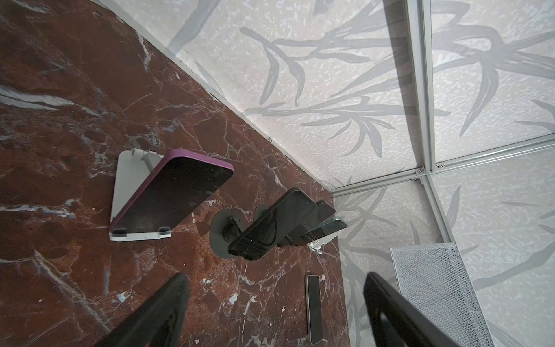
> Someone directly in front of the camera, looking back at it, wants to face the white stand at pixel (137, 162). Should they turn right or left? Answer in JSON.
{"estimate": "right"}
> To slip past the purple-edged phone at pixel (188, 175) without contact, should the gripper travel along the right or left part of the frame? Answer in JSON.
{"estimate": "right"}
